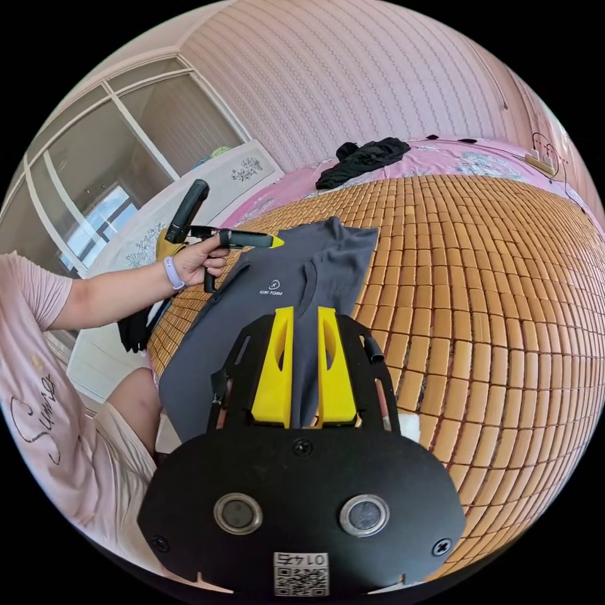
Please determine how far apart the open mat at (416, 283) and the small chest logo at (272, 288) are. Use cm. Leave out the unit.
22.8
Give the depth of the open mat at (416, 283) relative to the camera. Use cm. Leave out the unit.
18.7
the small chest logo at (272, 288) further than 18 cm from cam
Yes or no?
yes
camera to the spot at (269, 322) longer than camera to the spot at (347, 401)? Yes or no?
yes
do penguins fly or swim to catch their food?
Penguins can't fly, so they swim to catch their food.
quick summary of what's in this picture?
A fisheye view past a gripper shows a shirt laid out on a tiled bed mat, with a person at the left holding another gripper tool over it.
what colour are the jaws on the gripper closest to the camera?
Bright yellow
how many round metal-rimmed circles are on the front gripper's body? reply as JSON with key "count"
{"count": 2}
